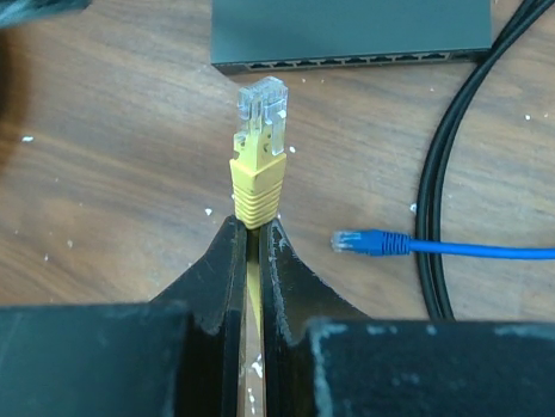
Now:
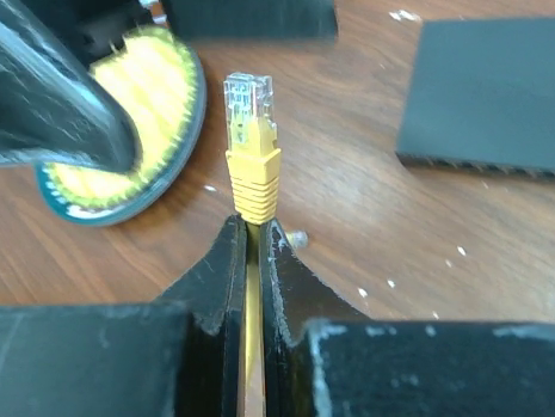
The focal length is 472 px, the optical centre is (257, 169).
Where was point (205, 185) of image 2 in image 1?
[22, 137]
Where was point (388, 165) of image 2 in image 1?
[209, 77]
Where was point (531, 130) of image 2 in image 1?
[335, 19]
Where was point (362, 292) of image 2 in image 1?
[208, 211]
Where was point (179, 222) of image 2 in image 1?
[2, 184]
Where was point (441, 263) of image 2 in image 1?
hidden
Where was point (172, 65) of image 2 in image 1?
out of view
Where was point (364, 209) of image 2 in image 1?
[194, 128]
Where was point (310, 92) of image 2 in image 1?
[114, 10]
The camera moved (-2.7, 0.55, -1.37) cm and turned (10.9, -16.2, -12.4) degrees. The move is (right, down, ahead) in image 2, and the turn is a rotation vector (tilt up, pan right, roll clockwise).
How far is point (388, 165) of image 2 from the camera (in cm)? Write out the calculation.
Match in image 1: (209, 77)
Lens distortion: small
Without the rotation = (209, 77) rotated by (-10.9, 16.2, 12.4) degrees = (354, 174)
Parallax in x = 354 - 388 = -34 px
Pixels from centre = 354 - 257 = 97 px
Depth = (focal length · move right - pixels from centre · move ahead) / parallax = (472 · (-2.7) - 97 · (-1.37)) / (-34) = (-1274.4 - (-132.89)) / (-34) = -1141.51 / (-34) = 33.6 cm
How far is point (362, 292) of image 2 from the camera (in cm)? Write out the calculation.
Match in image 1: (208, 211)
Lens distortion: small
Without the rotation = (208, 211) rotated by (-10.9, 16.2, 12.4) degrees = (324, 307)
Parallax in x = 324 - 362 = -38 px
Pixels from centre = 324 - 257 = 67 px
Depth = (focal length · move right - pixels from centre · move ahead) / parallax = (472 · (-2.7) - 67 · (-1.37)) / (-38) = (-1274.4 - (-91.79)) / (-38) = -1182.61 / (-38) = 31.1 cm
